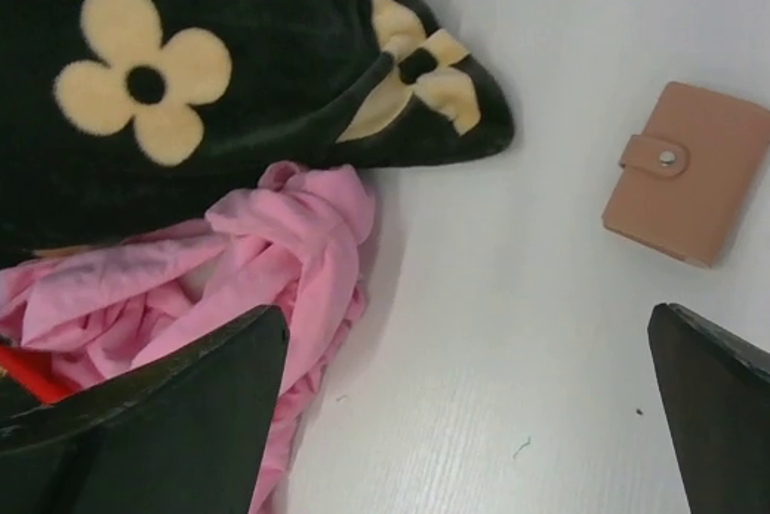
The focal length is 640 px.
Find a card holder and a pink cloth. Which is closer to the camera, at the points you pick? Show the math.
Card holder: at (690, 160), depth ≈ 39.7 cm
Pink cloth: at (107, 307), depth ≈ 48.1 cm
Comparison: 39.7 < 48.1
Closer to the camera: card holder
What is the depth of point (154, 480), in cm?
8.9
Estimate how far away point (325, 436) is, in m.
0.455
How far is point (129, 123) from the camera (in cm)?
40.6
